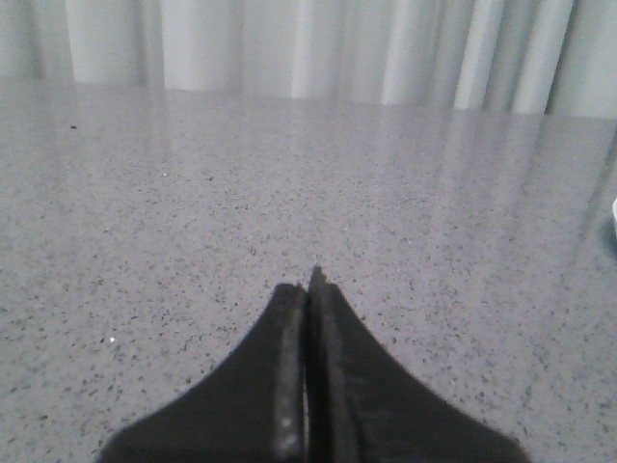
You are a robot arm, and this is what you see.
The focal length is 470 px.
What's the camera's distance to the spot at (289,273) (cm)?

27.4 centimetres

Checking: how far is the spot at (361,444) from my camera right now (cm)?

6.1 centimetres

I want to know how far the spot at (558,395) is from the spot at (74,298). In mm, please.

230 millimetres

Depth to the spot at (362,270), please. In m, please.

0.281 metres

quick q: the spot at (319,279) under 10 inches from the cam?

yes

